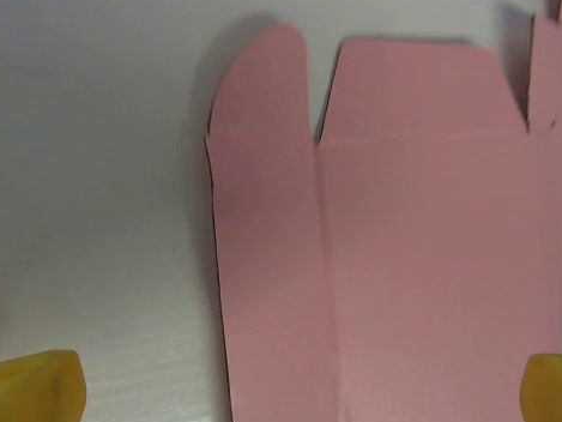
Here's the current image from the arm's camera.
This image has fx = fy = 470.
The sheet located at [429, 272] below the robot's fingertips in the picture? no
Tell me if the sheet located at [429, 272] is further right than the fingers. yes
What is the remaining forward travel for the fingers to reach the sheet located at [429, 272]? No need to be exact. around 8 cm
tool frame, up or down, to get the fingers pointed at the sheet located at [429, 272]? down
